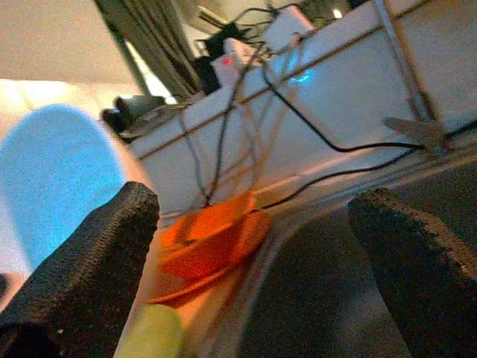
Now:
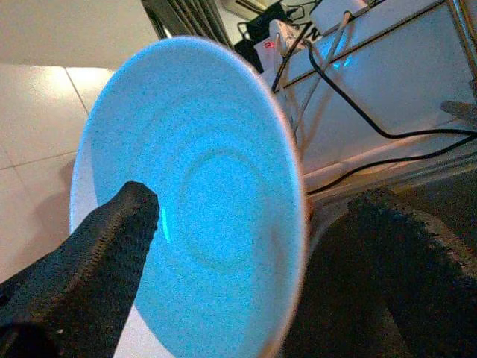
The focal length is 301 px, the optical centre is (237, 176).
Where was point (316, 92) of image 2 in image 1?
[271, 108]
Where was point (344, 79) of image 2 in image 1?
[297, 95]
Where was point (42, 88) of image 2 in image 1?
out of view
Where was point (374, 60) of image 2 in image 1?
[324, 78]
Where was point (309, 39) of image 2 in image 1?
[264, 56]
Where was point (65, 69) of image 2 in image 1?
[17, 82]
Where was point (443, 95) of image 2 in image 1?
[385, 112]
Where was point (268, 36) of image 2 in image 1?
[224, 53]
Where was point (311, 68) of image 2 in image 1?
[266, 86]
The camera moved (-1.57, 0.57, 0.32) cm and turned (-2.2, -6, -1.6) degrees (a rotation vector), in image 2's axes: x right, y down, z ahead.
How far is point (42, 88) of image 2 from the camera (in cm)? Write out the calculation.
Same point in image 1: out of view, so can't triangulate
Estimated depth ≈ 89.0 cm
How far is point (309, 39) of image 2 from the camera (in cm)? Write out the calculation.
Same point in image 1: (264, 56)
Lens distortion: small
Without the rotation = (264, 56) rotated by (2.2, 6, 1.6) degrees = (301, 42)
Disparity in x = 301 - 309 = -8 px, too small to triangulate
Estimated depth ≈ 47.5 cm
